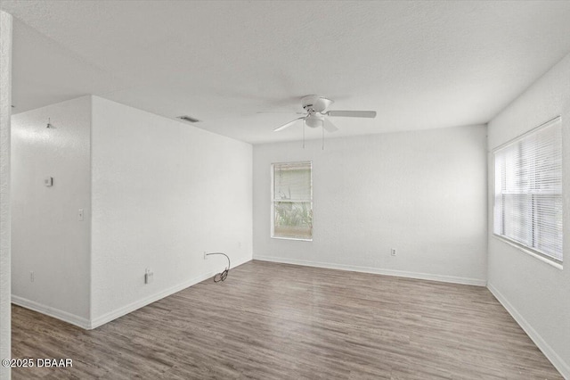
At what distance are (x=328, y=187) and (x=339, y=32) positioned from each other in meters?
3.61

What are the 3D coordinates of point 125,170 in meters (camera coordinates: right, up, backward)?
(-1.89, 0.23, -3.20)

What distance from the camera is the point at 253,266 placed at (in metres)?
5.29

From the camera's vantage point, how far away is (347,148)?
5027mm

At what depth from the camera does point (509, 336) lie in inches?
104

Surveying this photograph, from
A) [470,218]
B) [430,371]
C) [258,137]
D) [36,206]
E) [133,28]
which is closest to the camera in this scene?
[133,28]

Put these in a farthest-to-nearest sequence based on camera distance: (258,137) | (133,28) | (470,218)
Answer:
(258,137)
(470,218)
(133,28)

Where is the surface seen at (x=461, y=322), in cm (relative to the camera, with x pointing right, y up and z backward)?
(193, -145, -295)

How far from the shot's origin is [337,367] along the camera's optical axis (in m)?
2.19

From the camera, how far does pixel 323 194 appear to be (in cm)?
523

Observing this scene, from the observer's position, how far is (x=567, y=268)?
206 centimetres

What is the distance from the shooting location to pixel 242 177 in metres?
5.53

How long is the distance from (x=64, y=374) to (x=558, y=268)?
13.2 ft

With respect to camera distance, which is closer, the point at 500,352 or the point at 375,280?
the point at 500,352

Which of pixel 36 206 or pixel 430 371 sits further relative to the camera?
pixel 36 206

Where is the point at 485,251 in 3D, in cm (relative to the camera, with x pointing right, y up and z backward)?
(309, -94, -416)

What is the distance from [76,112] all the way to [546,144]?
472 cm

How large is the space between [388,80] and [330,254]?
11.3 feet

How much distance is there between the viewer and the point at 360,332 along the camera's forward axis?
9.00 ft

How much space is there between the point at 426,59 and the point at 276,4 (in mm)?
1301

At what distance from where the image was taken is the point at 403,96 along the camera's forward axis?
2947 millimetres

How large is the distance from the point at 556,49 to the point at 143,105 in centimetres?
387

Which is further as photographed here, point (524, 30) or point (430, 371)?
point (430, 371)
